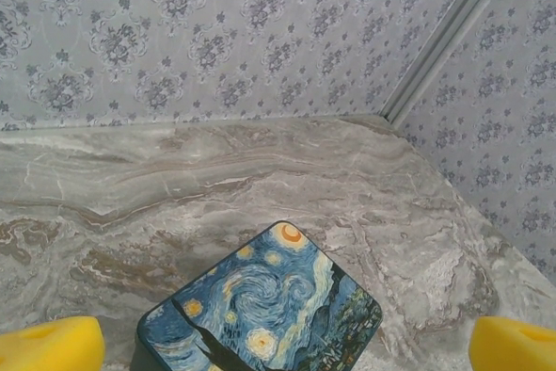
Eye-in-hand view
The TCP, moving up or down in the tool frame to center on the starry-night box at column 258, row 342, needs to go 13.3 centimetres down.
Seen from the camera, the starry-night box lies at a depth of 26.2 centimetres.
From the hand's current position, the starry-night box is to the left.
